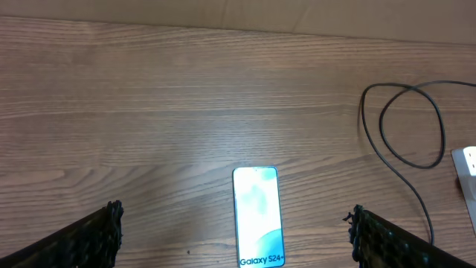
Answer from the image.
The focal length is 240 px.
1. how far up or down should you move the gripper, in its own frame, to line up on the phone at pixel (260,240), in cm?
down 24.4 cm
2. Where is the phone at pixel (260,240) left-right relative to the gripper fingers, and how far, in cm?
right 3.5 cm
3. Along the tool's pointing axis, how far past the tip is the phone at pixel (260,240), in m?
0.196 m
